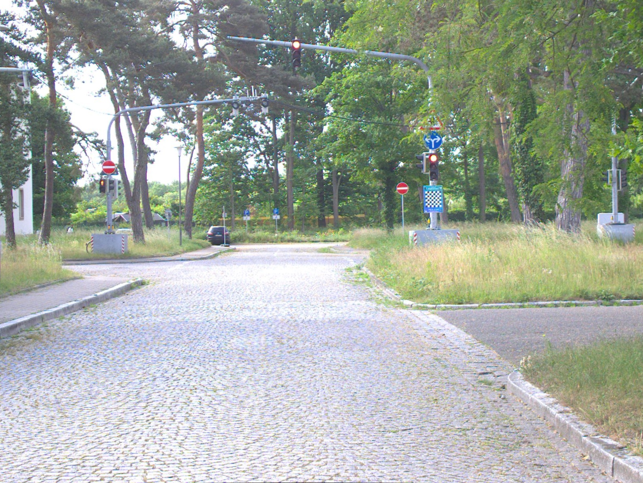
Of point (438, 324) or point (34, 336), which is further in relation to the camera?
point (438, 324)

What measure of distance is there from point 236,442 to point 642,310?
45.0 feet

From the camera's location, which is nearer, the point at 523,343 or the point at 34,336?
the point at 523,343

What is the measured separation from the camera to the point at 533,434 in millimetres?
10209

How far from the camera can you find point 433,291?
26363 millimetres

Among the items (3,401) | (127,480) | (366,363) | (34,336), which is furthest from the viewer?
(34,336)

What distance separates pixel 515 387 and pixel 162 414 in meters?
3.83

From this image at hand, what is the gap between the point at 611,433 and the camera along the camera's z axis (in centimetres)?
948

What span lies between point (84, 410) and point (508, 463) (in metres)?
3.87

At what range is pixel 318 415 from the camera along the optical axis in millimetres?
10827

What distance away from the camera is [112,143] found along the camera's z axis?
2525 inches

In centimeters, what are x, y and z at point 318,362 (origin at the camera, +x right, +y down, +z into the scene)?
(-4, 130, 1493)

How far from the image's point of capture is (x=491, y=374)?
1408 cm

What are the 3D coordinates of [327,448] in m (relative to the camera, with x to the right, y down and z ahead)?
(0.04, 1.39, 9.34)

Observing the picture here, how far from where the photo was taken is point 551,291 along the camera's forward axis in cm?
2429

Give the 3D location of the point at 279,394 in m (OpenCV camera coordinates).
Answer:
(-0.36, 1.32, 12.01)

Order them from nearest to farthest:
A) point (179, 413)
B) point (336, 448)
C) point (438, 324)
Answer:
1. point (336, 448)
2. point (179, 413)
3. point (438, 324)

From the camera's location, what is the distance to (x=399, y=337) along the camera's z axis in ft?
59.4

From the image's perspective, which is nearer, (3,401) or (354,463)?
(354,463)

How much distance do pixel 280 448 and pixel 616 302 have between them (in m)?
15.2

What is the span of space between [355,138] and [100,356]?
192ft

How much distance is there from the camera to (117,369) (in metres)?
14.4

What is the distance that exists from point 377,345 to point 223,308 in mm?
7160
